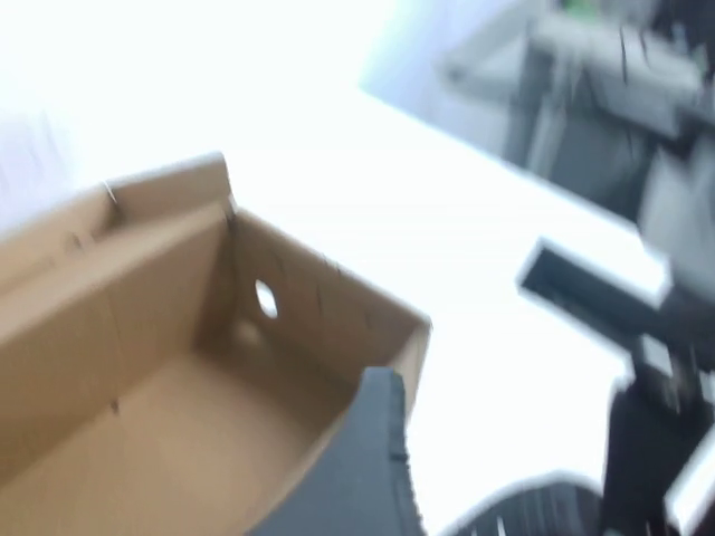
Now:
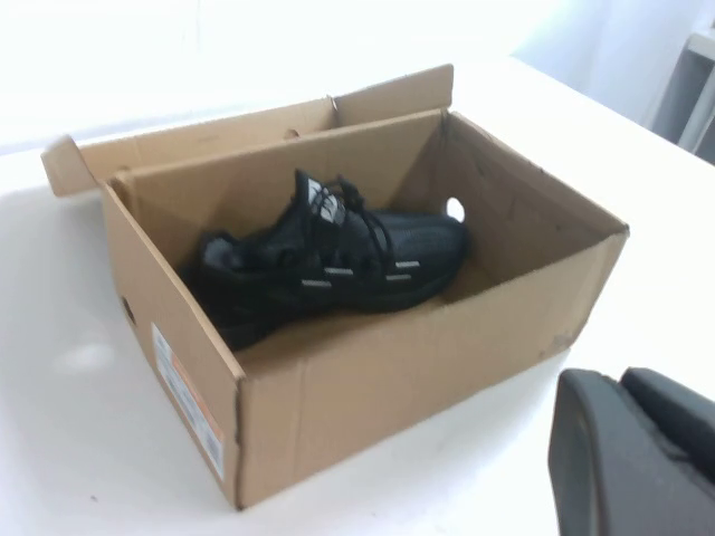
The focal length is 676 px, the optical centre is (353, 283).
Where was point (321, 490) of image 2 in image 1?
out of view
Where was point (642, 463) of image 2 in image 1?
on the gripper
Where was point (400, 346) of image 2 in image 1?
out of view
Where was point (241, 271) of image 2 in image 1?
out of view
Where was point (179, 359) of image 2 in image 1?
out of view
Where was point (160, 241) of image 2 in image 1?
out of view
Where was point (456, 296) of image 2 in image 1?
hidden
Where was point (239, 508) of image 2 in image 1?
out of view
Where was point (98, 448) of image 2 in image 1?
out of view
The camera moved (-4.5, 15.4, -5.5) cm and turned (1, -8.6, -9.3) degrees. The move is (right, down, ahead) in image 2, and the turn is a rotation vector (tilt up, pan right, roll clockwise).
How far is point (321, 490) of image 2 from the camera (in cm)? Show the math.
In image 1: out of view, so can't triangulate
Depth ≈ 44.6 cm
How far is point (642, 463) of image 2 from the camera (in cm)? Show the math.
In image 1: it moves with the camera, so can't triangulate
Depth ≈ 8.1 cm
